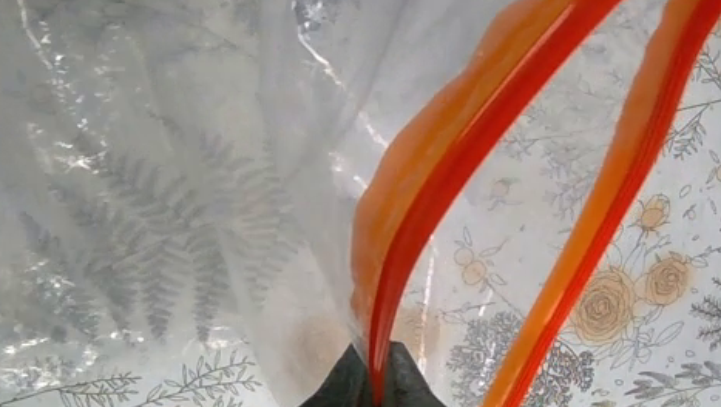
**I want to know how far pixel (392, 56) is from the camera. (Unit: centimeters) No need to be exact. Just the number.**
30

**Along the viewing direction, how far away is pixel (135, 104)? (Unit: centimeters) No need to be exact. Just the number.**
27

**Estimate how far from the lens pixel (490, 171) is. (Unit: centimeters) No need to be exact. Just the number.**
31

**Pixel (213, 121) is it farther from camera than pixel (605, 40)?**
no

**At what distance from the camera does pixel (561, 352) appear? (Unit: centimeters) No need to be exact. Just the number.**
34

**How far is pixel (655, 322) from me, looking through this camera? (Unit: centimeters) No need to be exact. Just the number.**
35

